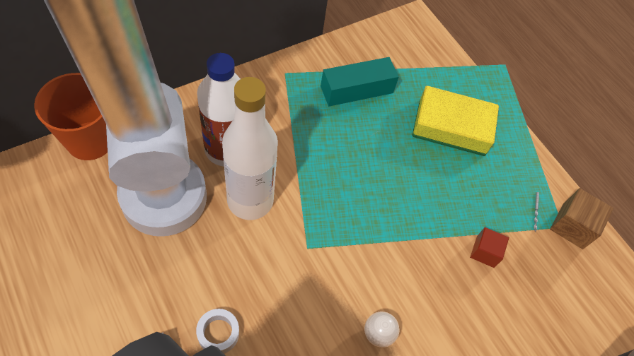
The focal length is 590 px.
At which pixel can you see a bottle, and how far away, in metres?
(216, 104), 0.666 metres

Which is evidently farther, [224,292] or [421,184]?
[421,184]

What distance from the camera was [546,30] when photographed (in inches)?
86.79

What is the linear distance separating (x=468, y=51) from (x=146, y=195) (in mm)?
1690

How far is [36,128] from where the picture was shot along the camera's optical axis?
115.0 cm

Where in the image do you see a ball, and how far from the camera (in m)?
(381,329), 0.653 m

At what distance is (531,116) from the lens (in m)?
2.00

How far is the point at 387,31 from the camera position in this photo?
3.031ft

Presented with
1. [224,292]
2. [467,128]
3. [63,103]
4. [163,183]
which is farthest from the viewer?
[467,128]

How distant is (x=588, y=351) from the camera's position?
70.4 cm

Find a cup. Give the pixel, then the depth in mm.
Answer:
(70, 112), 759 mm

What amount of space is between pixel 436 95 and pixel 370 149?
121mm

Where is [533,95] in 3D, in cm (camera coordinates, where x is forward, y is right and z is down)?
(204.4, 75.3, -28.7)

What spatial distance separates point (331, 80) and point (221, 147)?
0.619 ft

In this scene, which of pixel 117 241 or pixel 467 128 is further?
pixel 467 128

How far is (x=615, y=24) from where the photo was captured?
7.406ft

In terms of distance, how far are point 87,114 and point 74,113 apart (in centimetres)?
1.6

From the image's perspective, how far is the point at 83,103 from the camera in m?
0.76

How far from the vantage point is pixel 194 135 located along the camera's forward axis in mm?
796

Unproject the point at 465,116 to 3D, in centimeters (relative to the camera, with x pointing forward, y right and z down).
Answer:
(81.2, 20.5, -8.6)
